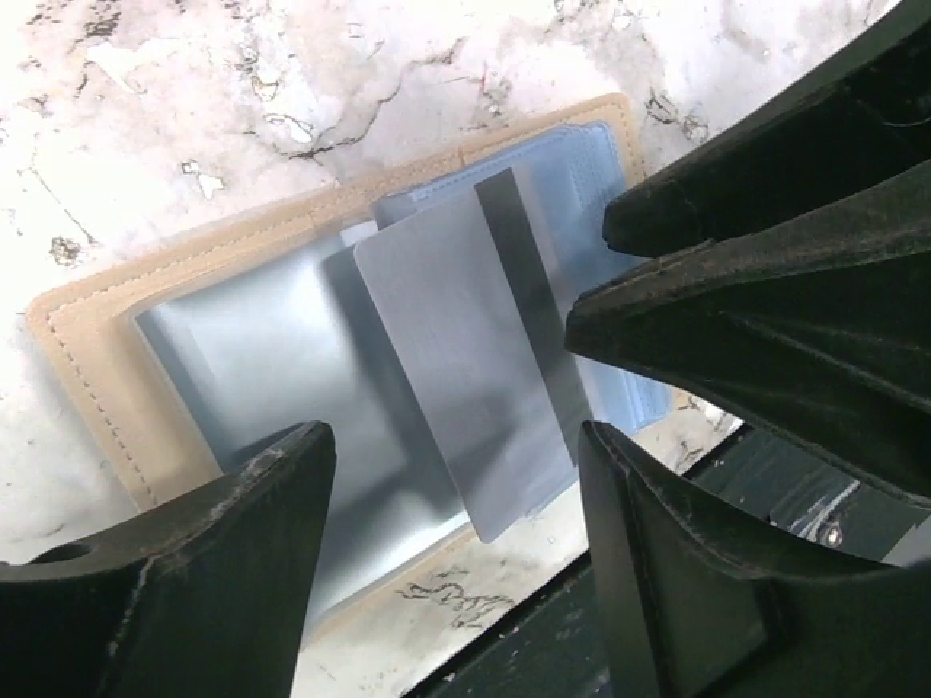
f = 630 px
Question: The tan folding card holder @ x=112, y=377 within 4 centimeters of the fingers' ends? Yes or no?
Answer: No

